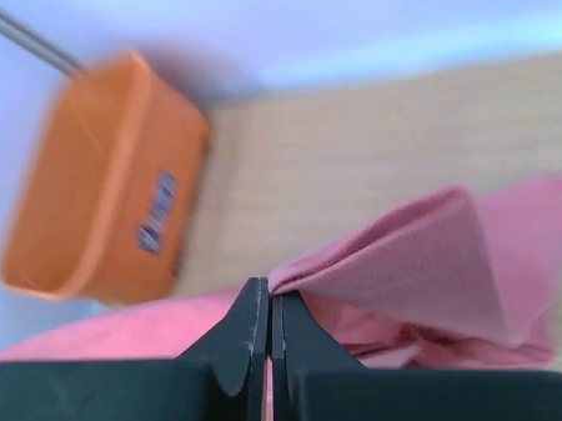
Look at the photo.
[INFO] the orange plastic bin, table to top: 0.178 m
